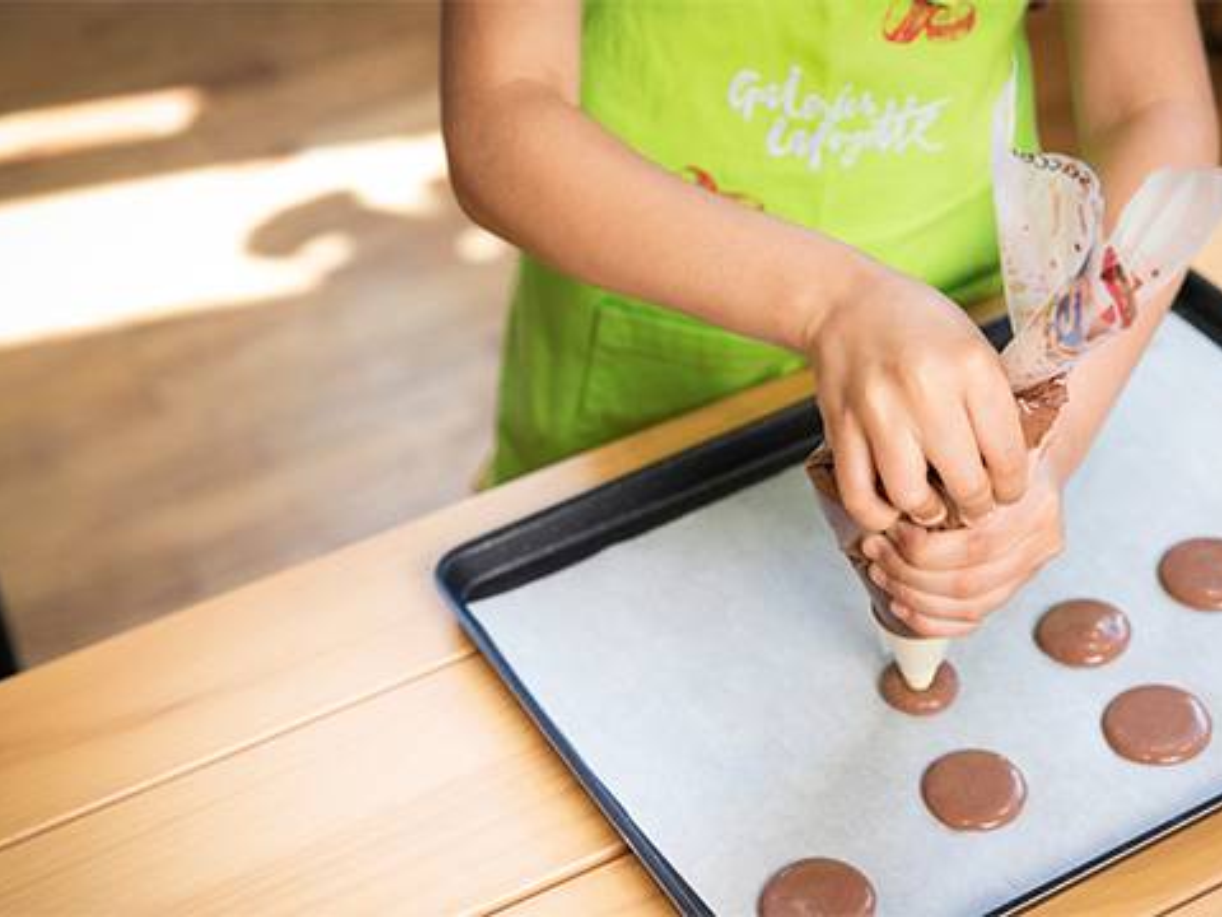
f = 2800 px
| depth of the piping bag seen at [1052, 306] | 122.0 cm |
